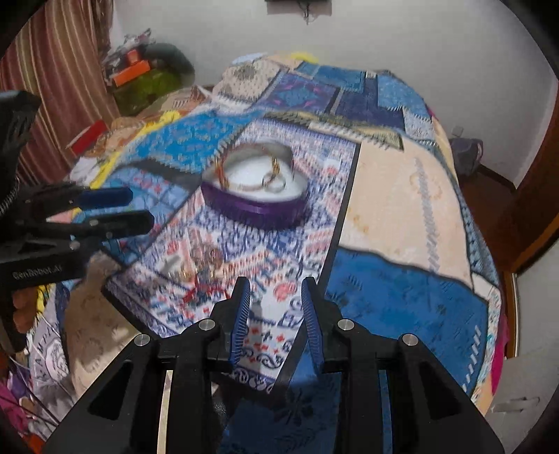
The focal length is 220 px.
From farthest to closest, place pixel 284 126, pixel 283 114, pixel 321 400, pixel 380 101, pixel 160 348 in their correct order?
pixel 380 101 > pixel 283 114 > pixel 284 126 > pixel 321 400 > pixel 160 348

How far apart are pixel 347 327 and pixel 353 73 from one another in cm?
88.0

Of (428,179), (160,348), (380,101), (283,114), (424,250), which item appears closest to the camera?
(160,348)

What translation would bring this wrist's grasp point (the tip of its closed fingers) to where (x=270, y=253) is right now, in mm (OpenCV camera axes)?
(-2, -18, 43)

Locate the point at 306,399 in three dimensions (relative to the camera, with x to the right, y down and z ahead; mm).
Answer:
(18, 88, 86)

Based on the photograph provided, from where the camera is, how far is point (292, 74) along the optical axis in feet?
1.874

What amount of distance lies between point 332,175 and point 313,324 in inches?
7.72

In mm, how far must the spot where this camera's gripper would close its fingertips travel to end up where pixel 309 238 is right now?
68

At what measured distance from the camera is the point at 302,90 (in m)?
0.528

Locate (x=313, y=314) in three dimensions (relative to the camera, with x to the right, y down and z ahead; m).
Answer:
(0.018, 0.037, 0.089)

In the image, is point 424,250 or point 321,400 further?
point 424,250

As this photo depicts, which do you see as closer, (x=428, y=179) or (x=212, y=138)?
(x=428, y=179)

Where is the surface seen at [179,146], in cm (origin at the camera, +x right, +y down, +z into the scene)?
(-14.6, -13.3, 29.9)

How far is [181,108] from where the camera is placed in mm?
891

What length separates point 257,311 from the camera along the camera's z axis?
0.138 m

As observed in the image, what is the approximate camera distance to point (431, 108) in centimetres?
101.5

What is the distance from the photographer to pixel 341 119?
1.080ft

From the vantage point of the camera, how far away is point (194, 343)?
0.064 metres

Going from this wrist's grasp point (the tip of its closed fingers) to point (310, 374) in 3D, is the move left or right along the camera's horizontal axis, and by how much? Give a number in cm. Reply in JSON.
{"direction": "right", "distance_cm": 2.0}

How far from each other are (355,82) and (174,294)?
2.665ft

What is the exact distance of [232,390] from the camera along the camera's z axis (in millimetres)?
92

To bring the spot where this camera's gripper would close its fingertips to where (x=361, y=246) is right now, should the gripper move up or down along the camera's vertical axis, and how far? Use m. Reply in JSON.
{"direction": "up", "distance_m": 0.023}

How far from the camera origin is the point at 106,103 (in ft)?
3.824

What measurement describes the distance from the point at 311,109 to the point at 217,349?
0.541 meters

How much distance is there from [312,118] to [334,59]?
1217mm

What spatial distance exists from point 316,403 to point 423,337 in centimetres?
9.1

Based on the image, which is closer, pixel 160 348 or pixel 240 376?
pixel 160 348
